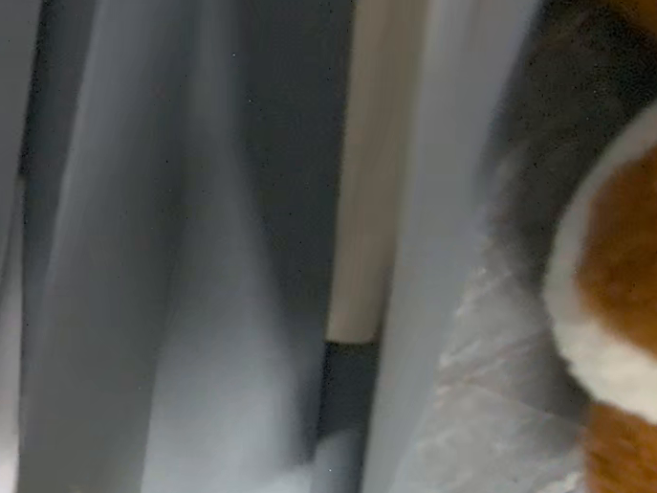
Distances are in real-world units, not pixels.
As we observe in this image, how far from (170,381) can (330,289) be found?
3.0 cm

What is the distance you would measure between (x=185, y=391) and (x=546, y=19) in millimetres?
74

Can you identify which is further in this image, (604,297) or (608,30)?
(608,30)

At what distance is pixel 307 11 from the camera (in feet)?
0.299

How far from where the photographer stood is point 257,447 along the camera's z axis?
117 millimetres

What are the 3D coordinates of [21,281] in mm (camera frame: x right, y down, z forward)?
(-47, 5, 92)

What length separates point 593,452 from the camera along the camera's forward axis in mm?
119

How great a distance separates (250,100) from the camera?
3.68 inches

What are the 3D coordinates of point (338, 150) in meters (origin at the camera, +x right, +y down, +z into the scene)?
(0.000, -0.013, 0.100)

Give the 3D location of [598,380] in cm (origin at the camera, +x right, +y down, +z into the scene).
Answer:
(3.7, 1.9, 11.1)

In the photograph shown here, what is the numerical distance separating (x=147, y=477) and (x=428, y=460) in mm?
53

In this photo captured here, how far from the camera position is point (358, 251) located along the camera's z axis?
4.11 inches

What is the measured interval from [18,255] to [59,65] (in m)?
0.028

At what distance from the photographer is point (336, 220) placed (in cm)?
10.4

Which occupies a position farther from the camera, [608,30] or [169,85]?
[608,30]

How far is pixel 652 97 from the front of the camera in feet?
0.381

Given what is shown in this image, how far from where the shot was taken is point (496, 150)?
110 mm

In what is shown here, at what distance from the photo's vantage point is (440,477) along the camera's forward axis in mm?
133

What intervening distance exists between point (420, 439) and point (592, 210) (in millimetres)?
52

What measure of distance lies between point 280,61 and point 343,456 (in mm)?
68
